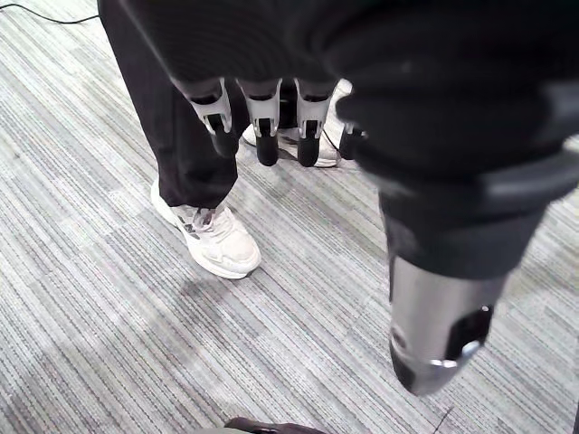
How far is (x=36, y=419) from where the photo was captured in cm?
37.6

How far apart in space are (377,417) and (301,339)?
17.5 centimetres

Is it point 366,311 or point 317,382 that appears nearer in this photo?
point 317,382

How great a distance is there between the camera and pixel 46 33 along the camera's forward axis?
0.823 m

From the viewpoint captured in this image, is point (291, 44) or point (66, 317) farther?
point (66, 317)

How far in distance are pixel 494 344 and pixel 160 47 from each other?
0.722 meters

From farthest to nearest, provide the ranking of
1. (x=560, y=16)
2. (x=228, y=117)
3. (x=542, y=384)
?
1. (x=542, y=384)
2. (x=228, y=117)
3. (x=560, y=16)

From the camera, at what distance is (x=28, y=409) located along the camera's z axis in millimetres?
380

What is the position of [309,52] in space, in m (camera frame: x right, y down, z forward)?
(0.003, -0.043, 0.069)

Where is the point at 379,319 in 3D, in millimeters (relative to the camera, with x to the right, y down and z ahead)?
(164, 190, 548)

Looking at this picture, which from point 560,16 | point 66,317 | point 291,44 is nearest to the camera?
point 560,16

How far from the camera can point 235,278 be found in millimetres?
537

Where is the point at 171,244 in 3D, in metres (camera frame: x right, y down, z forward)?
(-0.252, 0.040, 0.548)

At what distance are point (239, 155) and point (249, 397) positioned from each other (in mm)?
535

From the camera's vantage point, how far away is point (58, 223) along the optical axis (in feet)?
1.743

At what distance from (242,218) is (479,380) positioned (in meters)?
0.572

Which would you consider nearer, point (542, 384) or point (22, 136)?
point (542, 384)

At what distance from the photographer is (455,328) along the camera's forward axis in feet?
0.267

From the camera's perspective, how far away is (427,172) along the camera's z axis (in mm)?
62

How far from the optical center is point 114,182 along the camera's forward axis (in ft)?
1.965

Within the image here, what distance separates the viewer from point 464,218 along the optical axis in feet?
0.208

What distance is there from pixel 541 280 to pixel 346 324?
509 mm

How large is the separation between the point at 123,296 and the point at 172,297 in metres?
0.081
